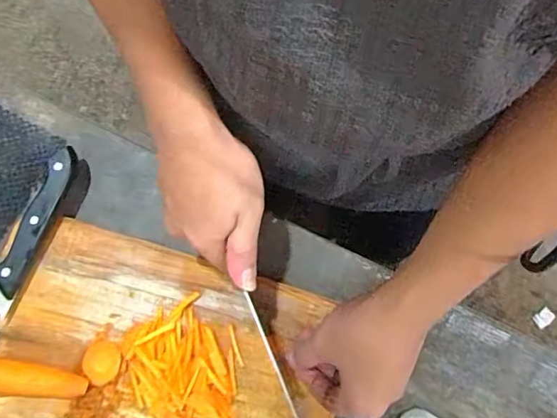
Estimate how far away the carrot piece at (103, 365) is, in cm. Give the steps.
Edges: (101, 339), (101, 386)
True span ~ 3.9 cm
Apparent span = 386 - 339 = 47 px
Focal length ~ 470 px
Depth = focal length * true span / apparent span = 470 * 3.9 / 47 = 39.0 cm
